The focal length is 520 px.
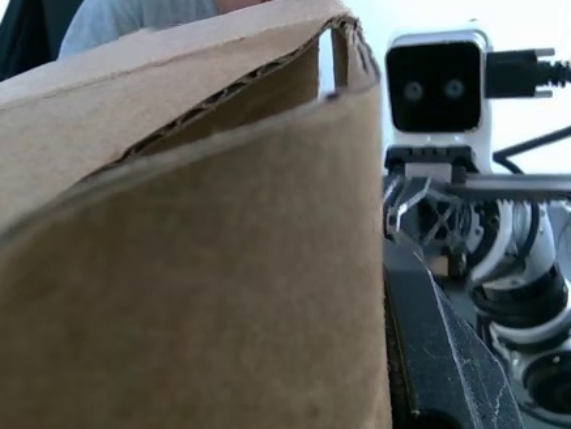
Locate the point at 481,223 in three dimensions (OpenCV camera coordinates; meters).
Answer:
(0.096, 0.004, 0.246)

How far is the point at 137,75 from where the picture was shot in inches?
2.90

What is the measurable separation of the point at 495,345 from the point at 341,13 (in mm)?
355

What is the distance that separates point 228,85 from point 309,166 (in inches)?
0.61

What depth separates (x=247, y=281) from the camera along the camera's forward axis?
0.182ft

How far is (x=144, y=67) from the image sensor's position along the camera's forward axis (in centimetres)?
7.6

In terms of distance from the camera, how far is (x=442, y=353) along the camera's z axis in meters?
0.064

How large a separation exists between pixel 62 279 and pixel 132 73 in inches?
1.43

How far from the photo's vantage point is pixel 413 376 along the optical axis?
6.2 cm

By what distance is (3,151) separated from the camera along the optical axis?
7.1 centimetres

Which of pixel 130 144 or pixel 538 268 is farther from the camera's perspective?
pixel 538 268

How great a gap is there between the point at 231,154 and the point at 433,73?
0.185 meters

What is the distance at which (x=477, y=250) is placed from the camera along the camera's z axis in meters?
0.249

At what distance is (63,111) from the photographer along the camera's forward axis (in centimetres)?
7.4

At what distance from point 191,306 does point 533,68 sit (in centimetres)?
20.4

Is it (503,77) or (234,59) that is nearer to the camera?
(234,59)

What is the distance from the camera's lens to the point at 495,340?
36.3 cm

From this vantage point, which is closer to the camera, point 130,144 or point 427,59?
point 130,144

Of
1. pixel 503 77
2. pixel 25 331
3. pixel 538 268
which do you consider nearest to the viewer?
pixel 25 331

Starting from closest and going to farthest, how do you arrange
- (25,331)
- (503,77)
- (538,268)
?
(25,331) → (503,77) → (538,268)

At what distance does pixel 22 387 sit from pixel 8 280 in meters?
0.011

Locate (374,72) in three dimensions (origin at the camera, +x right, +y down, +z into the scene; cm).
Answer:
(1.1, -1.7, 6.0)

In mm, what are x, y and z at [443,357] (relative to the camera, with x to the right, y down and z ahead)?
(20, 18, 64)
